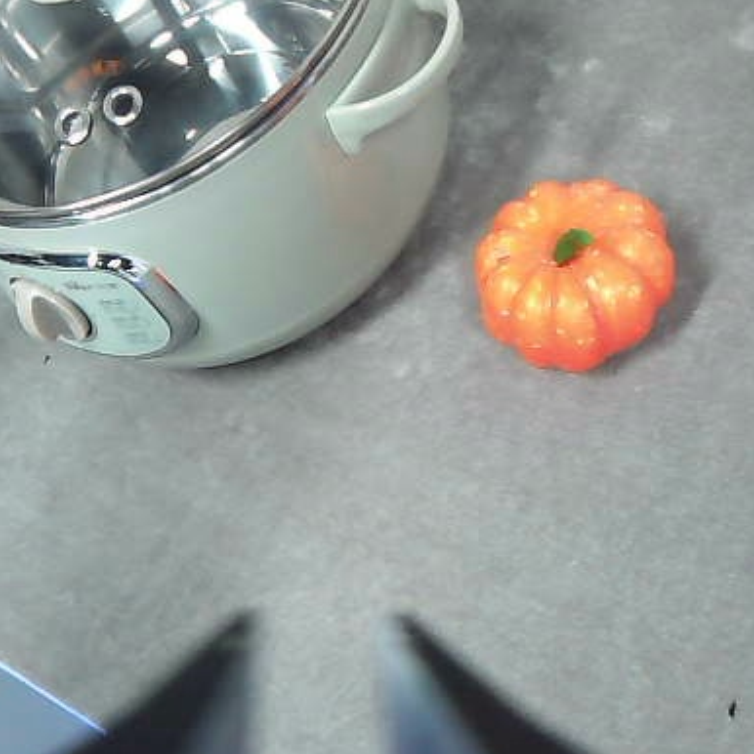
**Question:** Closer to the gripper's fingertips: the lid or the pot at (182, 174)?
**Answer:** the pot

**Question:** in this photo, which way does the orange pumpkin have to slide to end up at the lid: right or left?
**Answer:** left

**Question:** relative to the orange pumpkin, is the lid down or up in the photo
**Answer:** up

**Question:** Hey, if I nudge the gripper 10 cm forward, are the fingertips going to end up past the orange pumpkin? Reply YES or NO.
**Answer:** NO

